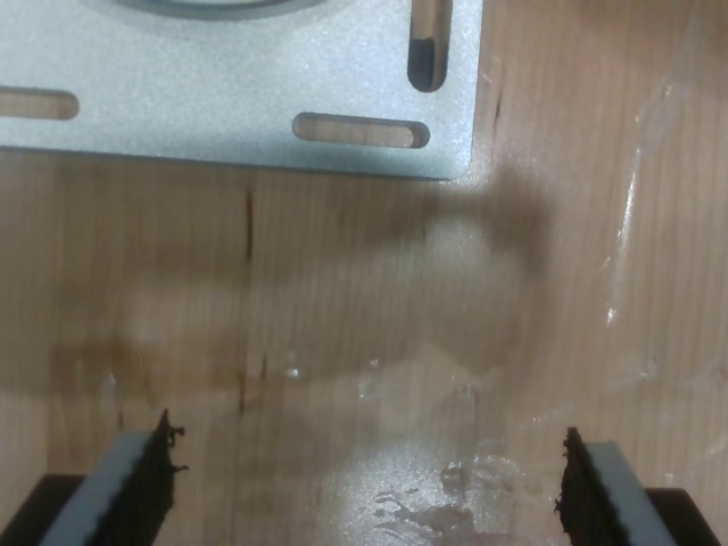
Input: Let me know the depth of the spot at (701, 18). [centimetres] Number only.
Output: 18.1
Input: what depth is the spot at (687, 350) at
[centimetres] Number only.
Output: 18.9
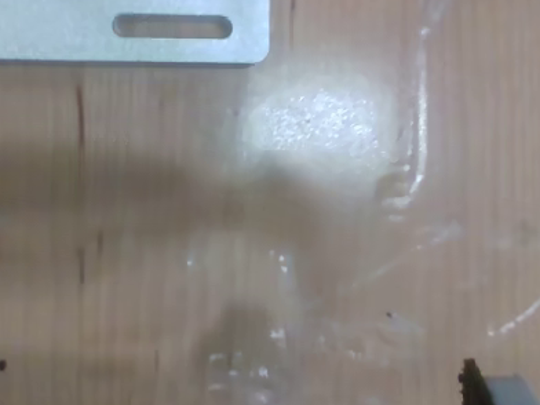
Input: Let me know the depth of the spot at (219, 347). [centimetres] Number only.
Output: 23.8
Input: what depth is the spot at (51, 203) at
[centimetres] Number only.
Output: 22.8
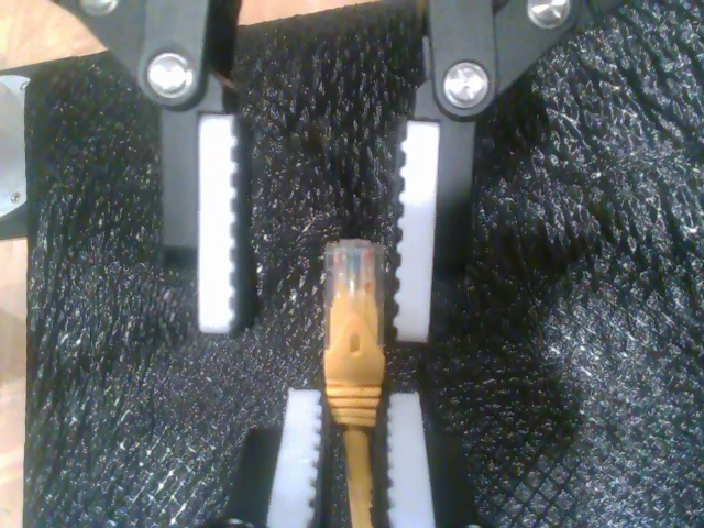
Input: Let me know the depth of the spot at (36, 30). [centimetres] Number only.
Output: 59.2
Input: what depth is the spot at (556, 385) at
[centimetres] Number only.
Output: 34.4
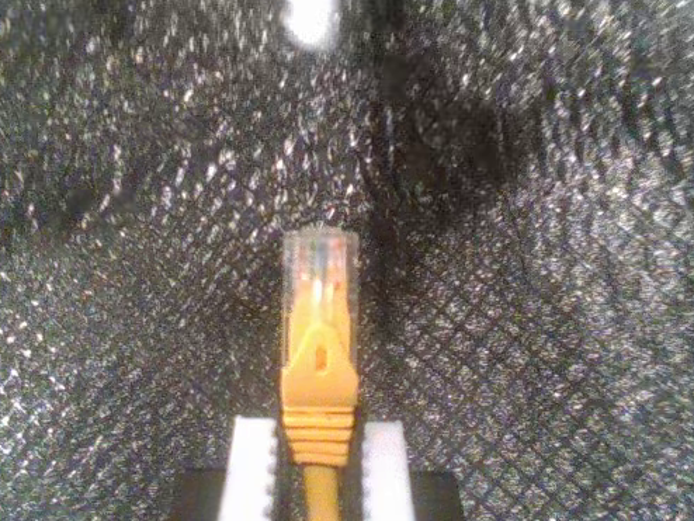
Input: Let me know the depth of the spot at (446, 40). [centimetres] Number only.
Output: 31.6
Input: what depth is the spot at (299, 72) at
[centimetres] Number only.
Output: 32.4
